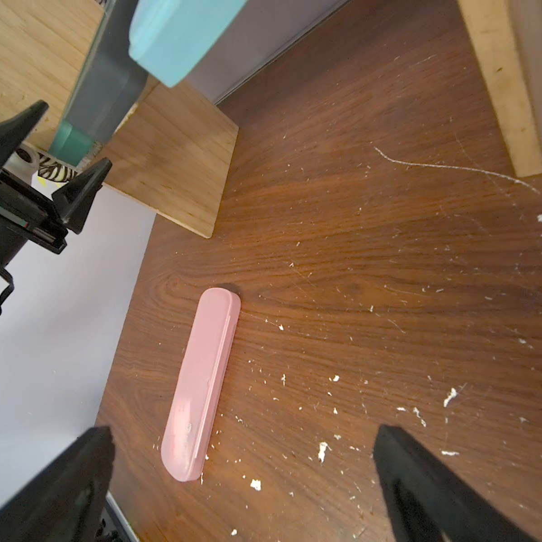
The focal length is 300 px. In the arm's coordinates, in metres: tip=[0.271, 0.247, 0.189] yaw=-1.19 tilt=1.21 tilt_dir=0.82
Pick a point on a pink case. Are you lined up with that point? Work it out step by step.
Pink case: at (185, 437)
Spot straight below the gripper: (448, 462)
Gap right in the picture ≈ -0.266 m
Gap up in the picture ≈ 0.026 m
Picture right, in the arm's axes = (cos(yaw), sin(yaw)) = (cos(-1.19), sin(-1.19)) = (0.372, -0.928)
Picture up, in the arm's axes = (-sin(yaw), cos(yaw)) = (0.928, 0.372)
Move = gap right × picture right + gap up × picture up = -0.266 × (0.372, -0.928) + 0.026 × (0.928, 0.372) = (-0.075, 0.257) m
Goal = tip + move = (0.271, 0.247) + (-0.075, 0.257) = (0.196, 0.504) m
Length of the move = √((-0.075)² + 0.257²) = 0.268 m
Lined up (within 0.02 m)? 0.268 ≥ 0.02, so no
